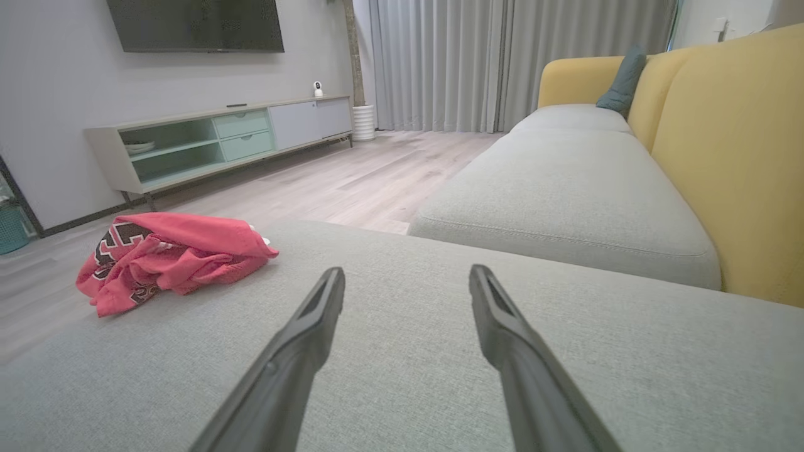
Input: The garment located at [167, 256] width (m)? Round it. Just the number.
Output: 0.11
Input: how long is the thing, the garment located at [167, 256]
(Unit: m) Round it. Just the number.
Output: 0.25
Input: Of the two, the low cabinet located at [213, 142] and the garment located at [167, 256], which is closest to the camera?
Output: garment
